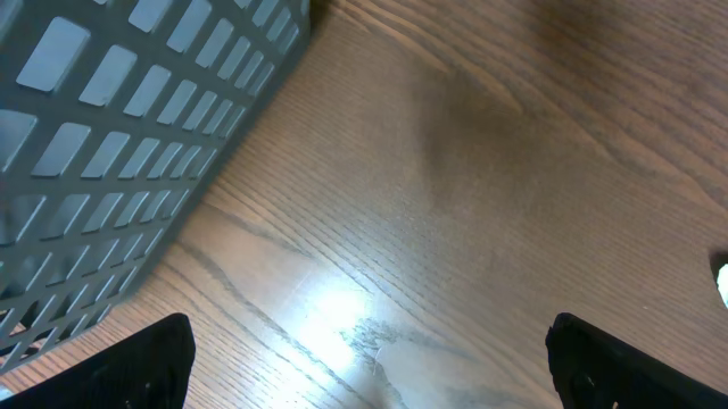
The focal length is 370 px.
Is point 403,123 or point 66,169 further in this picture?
point 403,123

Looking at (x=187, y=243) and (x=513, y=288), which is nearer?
(x=513, y=288)

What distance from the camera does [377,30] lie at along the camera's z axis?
29.6 cm

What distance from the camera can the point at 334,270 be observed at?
0.300m

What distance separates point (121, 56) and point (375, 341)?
0.248m

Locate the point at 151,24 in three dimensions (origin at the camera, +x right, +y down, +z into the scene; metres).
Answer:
(-0.088, -0.074, 0.149)

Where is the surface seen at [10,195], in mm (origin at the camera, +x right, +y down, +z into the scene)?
(-136, -4, 140)

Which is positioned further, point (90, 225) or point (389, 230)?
point (389, 230)

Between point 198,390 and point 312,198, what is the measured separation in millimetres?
196

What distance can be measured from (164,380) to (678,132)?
33.7 cm

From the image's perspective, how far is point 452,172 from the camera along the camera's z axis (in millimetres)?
286

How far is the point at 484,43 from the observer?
28.3cm

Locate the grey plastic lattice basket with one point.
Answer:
(114, 136)

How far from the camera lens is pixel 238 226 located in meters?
0.313

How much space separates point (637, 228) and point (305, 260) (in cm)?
25.2

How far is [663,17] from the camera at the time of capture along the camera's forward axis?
0.264 meters

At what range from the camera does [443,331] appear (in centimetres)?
28.7

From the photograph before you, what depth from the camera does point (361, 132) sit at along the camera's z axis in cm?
29.7
